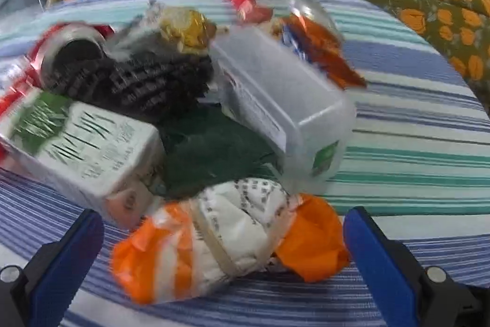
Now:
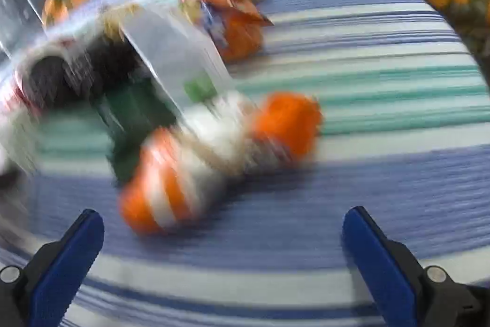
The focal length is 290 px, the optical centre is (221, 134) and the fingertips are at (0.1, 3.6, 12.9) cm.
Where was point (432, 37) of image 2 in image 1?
[476, 126]
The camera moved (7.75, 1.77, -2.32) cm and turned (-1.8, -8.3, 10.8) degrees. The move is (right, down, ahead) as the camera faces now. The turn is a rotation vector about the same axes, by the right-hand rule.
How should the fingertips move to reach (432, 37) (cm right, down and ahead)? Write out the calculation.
In image 1: (476, 126)
Lens distortion: too large to triangulate
Depth by eye ≈ 16.4 cm
Right of the camera ≈ 15.7 cm
Down from the camera ≈ -7.1 cm
Offset = (right, down, depth) - fingertips = (15.7, -7.1, 16.4) - (0.1, 3.6, 12.9) = (15.6, -10.7, 3.5) cm
Is that point where the fingertips would close? no
